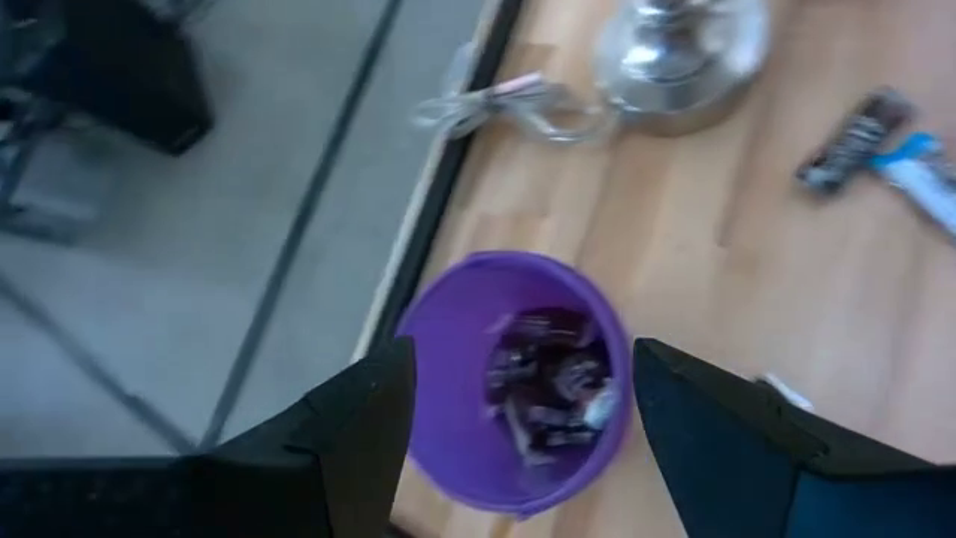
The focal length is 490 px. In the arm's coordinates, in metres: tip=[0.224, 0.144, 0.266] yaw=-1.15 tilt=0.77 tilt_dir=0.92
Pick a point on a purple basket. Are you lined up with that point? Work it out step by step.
Purple basket: at (447, 323)
Going straight down, the gripper lands at: (657, 405)
Offset right in the picture ≈ -0.128 m
Offset up in the picture ≈ 0.055 m
Picture right, in the arm's axes = (cos(yaw), sin(yaw)) = (cos(-1.15), sin(-1.15)) = (0.408, -0.913)
Picture up, in the arm's axes = (-sin(yaw), cos(yaw)) = (0.913, 0.408)
Move = offset right · picture right + offset up · picture up = -0.128 · (0.408, -0.913) + 0.055 · (0.913, 0.408) = (-0.002, 0.139) m
New position = tip + move = (0.224, 0.144) + (-0.002, 0.139) = (0.222, 0.283) m
Distance to move = √((-0.002)² + 0.139²) = 0.139 m
Lined up (within 0.02 m)? 0.139 ≥ 0.02, so no
